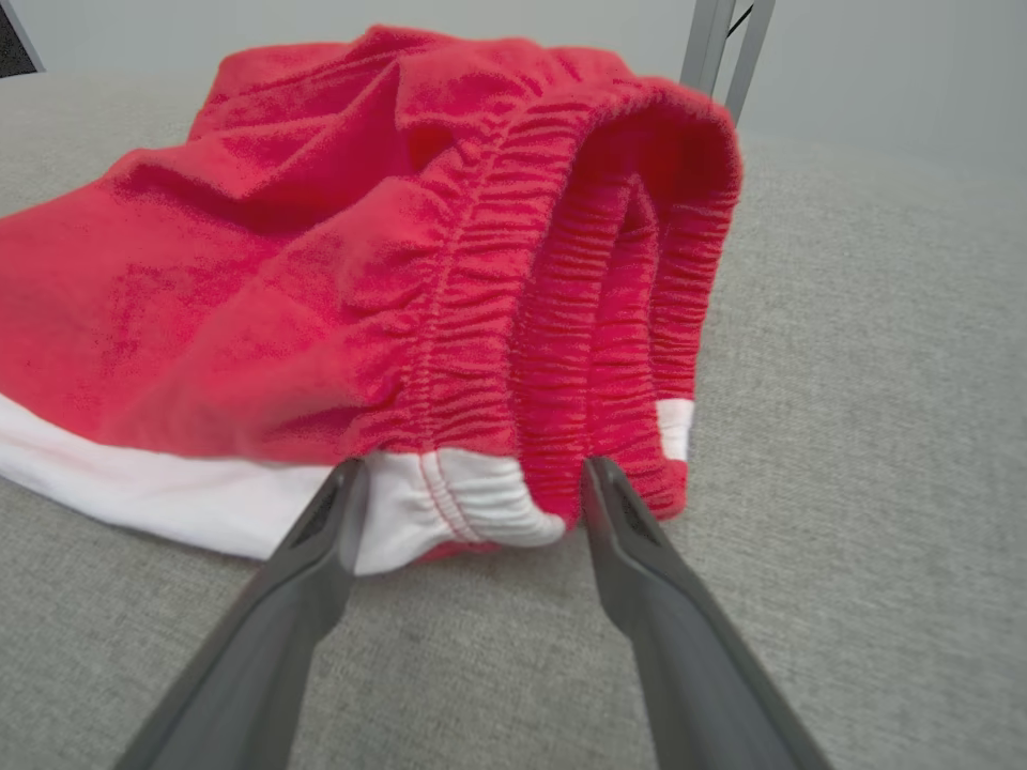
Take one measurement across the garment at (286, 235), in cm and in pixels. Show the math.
True size ≈ 13.2 cm
Endpoints: (241, 554), (314, 44)
Size in the image = √((314 - 241)² + (554 - 44)²) = 515 px
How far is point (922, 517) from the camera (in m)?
0.119
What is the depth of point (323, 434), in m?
0.105
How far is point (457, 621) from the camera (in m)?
0.108
